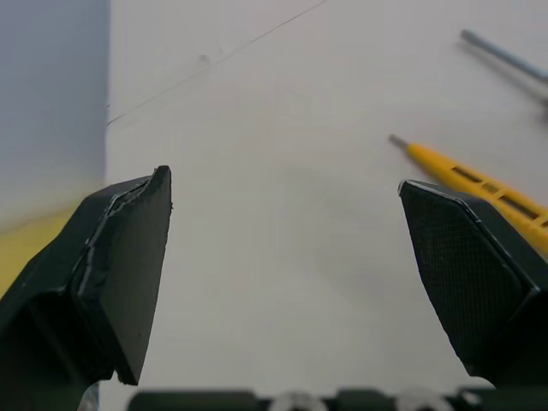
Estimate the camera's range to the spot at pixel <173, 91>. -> 41.9 centimetres from the camera.
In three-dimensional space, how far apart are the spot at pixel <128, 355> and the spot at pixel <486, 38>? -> roughly 30.0 centimetres
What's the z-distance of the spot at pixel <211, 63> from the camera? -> I'd say 42.1 centimetres.
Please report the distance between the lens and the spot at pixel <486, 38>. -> The camera is 24.5 centimetres from the spot at pixel <486, 38>.
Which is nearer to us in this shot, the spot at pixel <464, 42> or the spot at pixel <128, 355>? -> The spot at pixel <128, 355> is closer to the camera.
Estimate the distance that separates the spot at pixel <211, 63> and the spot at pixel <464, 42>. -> Estimated: 28.4 centimetres.
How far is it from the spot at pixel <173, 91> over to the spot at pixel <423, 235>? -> About 40.0 centimetres.
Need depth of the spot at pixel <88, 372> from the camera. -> Somewhere near 6.2 centimetres.
